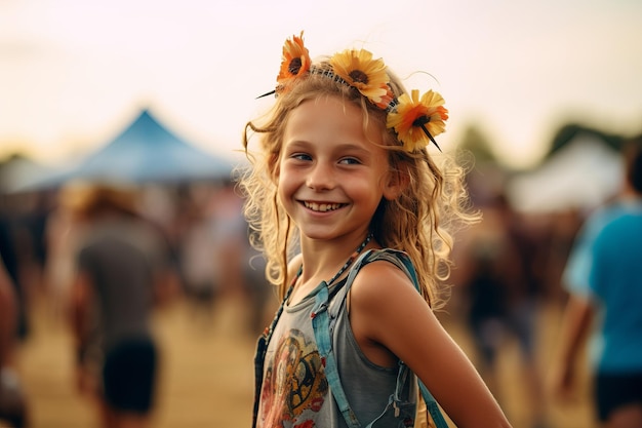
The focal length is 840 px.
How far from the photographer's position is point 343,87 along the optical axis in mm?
2010

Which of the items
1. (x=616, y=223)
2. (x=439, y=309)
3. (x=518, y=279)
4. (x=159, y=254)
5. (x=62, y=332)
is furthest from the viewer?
(x=62, y=332)

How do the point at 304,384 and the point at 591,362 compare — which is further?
the point at 591,362

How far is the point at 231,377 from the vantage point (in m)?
10.2

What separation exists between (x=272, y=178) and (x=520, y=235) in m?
5.85

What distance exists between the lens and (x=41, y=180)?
1561 cm

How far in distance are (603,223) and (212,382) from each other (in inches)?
248

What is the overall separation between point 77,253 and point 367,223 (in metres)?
3.75

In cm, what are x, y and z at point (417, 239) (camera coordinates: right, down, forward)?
(25, 7, 213)

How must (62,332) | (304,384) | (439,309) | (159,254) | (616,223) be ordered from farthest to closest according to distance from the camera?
(62,332), (159,254), (616,223), (439,309), (304,384)

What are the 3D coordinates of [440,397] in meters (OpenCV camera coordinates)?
(0.25, 0.38, 1.74)

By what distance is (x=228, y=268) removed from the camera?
1443cm

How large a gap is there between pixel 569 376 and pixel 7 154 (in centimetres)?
5979

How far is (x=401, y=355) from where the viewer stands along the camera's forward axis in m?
1.75

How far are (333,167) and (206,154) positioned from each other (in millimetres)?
13325

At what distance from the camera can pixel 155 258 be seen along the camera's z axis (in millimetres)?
5934

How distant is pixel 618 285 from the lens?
454 centimetres

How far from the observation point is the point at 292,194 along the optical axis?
2.06m

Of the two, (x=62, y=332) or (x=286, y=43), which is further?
(x=62, y=332)

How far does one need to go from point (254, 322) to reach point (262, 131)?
11323 mm

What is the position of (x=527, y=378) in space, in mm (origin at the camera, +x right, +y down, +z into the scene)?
(1825, 1450, 7391)

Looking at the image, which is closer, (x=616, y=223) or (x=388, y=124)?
(x=388, y=124)

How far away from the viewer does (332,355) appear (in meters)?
1.82
